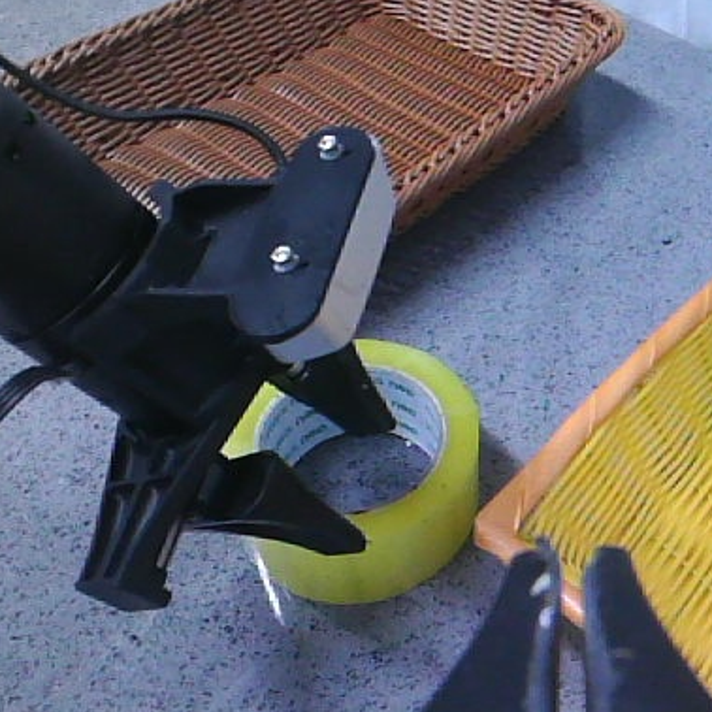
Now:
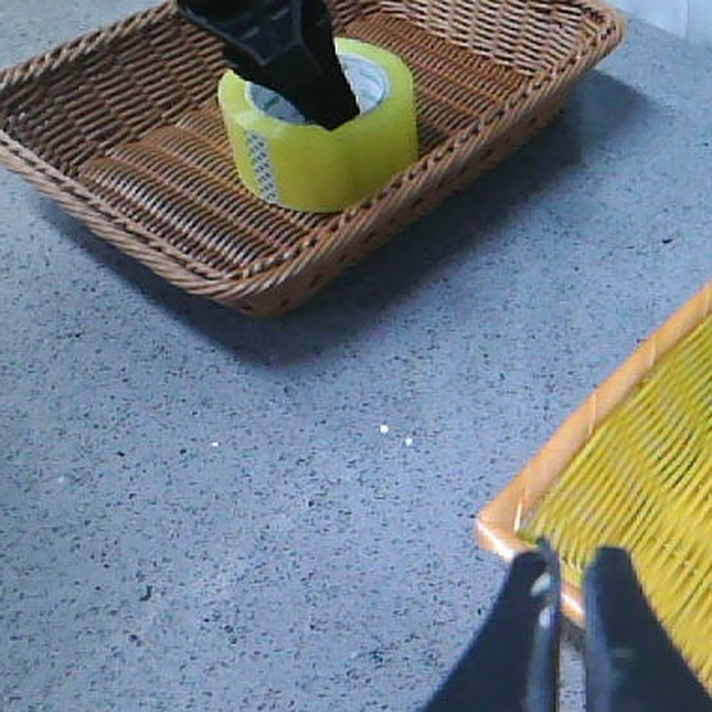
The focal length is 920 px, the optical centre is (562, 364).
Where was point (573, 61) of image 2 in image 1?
[574, 63]
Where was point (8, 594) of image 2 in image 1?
[8, 594]
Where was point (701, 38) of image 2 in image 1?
[701, 39]
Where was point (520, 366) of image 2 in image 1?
[520, 367]
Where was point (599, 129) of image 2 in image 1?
[600, 130]
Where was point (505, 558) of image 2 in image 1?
[504, 558]
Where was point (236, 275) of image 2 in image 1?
hidden
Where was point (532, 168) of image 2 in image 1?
[532, 169]
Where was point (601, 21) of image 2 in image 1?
[602, 23]
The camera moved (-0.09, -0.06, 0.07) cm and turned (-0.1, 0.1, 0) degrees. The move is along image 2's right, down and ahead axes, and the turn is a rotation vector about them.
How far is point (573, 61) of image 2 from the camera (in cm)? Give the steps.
Match in image 1: (574, 63)
Lens distortion: small
Corrected for the turn = (574, 63) rotated by (0.1, -0.1, 0) degrees = (572, 61)
Disparity in x = 572 − 573 = -1 px, too small to triangulate
Depth by eye ≈ 56.1 cm
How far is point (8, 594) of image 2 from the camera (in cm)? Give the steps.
Match in image 1: (8, 594)
Lens distortion: small
Corrected for the turn = (8, 594) rotated by (0.1, -0.1, 0) degrees = (6, 593)
Disparity in x = 6 − 8 = -2 px, too small to triangulate
Depth by eye ≈ 39.1 cm
